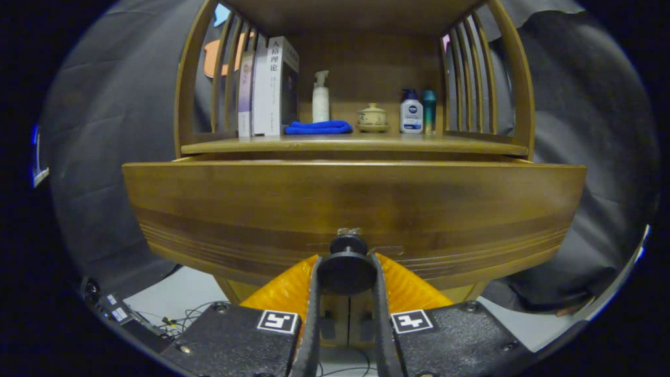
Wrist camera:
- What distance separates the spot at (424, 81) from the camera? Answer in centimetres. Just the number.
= 48.8
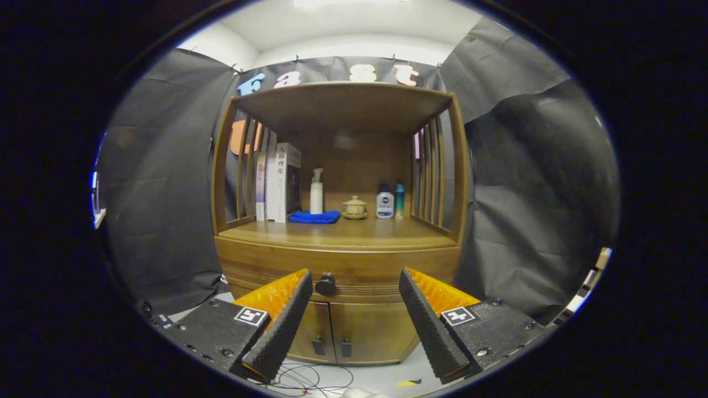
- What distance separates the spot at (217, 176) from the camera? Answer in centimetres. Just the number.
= 29.7
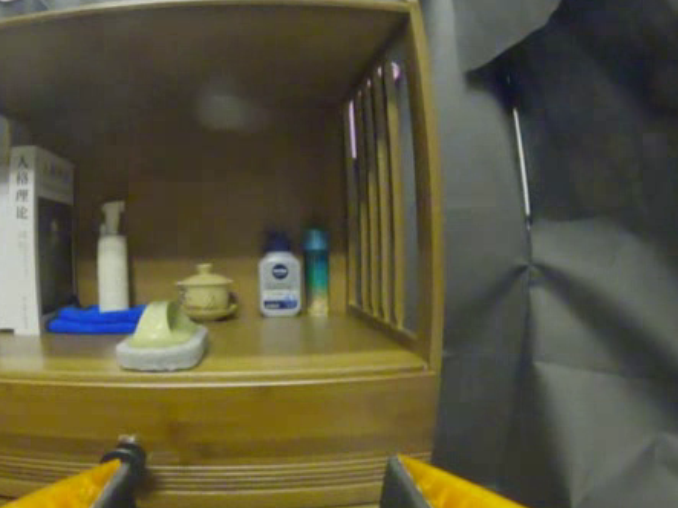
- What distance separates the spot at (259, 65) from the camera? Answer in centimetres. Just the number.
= 55.8
